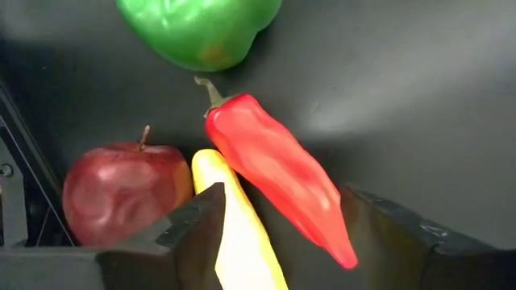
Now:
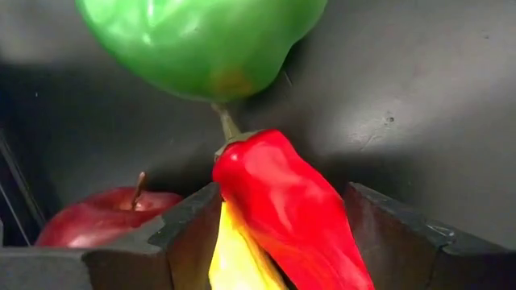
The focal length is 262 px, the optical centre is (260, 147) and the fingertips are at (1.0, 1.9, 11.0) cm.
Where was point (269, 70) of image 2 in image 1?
[243, 47]
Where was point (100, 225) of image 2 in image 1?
[118, 159]
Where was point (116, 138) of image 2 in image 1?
[116, 105]
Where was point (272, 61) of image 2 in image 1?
[244, 41]
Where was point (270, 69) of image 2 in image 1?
[243, 47]
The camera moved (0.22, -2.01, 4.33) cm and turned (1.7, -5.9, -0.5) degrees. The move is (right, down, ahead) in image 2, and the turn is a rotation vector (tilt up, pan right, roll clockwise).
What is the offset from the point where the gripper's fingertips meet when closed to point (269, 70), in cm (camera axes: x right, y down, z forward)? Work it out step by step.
Match in image 1: (243, 47)
Lens distortion: small
Without the rotation = (243, 47) rotated by (-1.7, 5.9, 0.5) degrees = (271, 56)
Shift in y = 56 − 70 = -14 px
Pixels from centre = 56 − 147 = -91 px
Depth = (focal length × move down − pixels from centre × move ahead) / shift = (262 × (-2.01) − (-91) × 4.33) / (-14) = (-526.62 − (-394.03)) / (-14) = -132.59 / (-14) = 9.5 cm
Right of the camera = (x − centre x) × depth / focal length = (269 − 260) × 9.5 / 262 = 0.3 cm
Down from the camera = (y − centre y) × depth / focal length = (70 − 147) × 9.5 / 262 = -2.8 cm
Offset = (right, down, depth) − fingertips = (0.3, -2.8, 9.5) − (1.0, 1.9, 11.0) = (-0.7, -4.7, -1.5) cm
Is that point where the fingertips would close? no
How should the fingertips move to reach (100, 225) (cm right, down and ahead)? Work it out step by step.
Match in image 1: (118, 159)
Lens distortion: small
Without the rotation = (118, 159) rotated by (-1.7, 5.9, 0.5) degrees = (151, 165)
Shift in y = 165 − 225 = -60 px
Pixels from centre = 165 − 147 = 18 px
Depth = (focal length × move down − pixels from centre × move ahead) / shift = (262 × (-2.01) − 18 × 4.33) / (-60) = (-526.62 − 77.94) / (-60) = -604.56 / (-60) = 10.1 cm
Right of the camera = (x − centre x) × depth / focal length = (100 − 260) × 10.1 / 262 = -6.2 cm
Down from the camera = (y − centre y) × depth / focal length = (225 − 147) × 10.1 / 262 = 3.0 cm
Offset = (right, down, depth) − fingertips = (-6.2, 3.0, 10.1) − (1.0, 1.9, 11.0) = (-7.2, 1.1, -0.9) cm
Is that point where the fingertips would close? no
